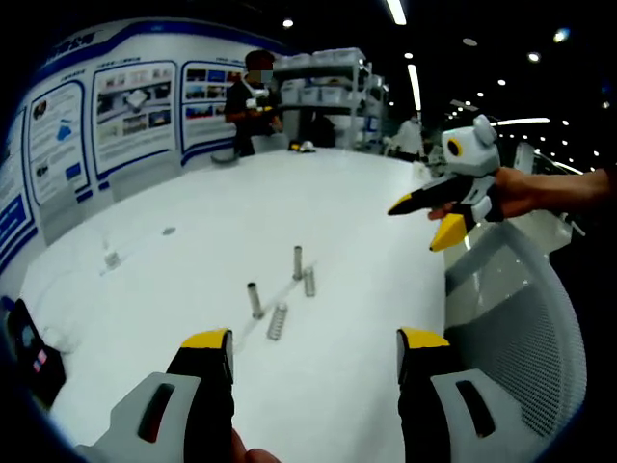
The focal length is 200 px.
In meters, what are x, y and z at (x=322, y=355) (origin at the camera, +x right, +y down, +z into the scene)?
(0.012, 0.136, 0.206)

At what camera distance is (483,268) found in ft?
0.813

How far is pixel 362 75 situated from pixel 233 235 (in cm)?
283.7

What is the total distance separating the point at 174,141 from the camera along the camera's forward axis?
63.73 inches

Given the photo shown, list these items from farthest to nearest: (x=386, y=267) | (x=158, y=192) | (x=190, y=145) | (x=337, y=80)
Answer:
(x=337, y=80) → (x=190, y=145) → (x=158, y=192) → (x=386, y=267)

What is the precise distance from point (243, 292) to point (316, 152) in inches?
53.67

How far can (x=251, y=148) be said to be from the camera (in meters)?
1.359

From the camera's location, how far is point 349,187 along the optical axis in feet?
2.378

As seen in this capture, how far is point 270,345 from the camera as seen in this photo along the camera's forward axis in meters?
0.214

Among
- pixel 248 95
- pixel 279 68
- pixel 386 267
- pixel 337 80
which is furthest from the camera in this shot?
pixel 337 80

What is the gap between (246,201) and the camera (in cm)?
58.3

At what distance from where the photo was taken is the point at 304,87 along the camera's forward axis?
7.065 ft

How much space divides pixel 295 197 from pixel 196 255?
354 millimetres

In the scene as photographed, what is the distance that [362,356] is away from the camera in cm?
20.4

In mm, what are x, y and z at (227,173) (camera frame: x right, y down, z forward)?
(-402, -301, 883)

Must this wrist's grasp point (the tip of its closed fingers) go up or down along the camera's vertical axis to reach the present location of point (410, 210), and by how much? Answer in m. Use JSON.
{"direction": "up", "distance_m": 0.096}

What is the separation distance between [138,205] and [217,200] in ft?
1.200

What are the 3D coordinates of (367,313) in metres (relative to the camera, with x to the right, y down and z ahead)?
(0.077, 0.106, 0.259)

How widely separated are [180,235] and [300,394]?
1.349 feet

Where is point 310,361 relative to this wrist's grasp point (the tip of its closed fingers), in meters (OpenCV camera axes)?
(-0.004, 0.082, 0.084)

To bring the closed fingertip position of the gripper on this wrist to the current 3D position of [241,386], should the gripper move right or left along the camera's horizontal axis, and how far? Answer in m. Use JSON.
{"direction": "left", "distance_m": 0.077}

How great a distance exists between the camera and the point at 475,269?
0.265 meters

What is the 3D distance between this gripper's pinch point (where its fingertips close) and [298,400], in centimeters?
11.6

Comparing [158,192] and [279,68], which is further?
[279,68]

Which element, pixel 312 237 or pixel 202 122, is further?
pixel 202 122

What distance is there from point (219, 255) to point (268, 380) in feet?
0.822

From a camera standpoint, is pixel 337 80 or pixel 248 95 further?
pixel 337 80
